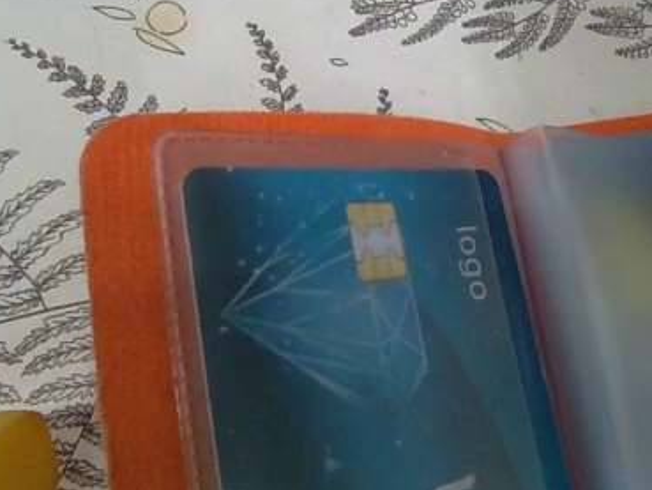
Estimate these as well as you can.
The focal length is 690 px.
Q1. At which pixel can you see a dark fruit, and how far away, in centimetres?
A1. can't see any dark fruit

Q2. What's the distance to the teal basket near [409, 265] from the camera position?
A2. not in frame

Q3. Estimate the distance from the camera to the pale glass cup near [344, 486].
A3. not in the image

Q4. Tell me which of the spot at pixel [59, 149] and the orange card holder near [126, 294] is more distant from the lens.
A4. the spot at pixel [59, 149]

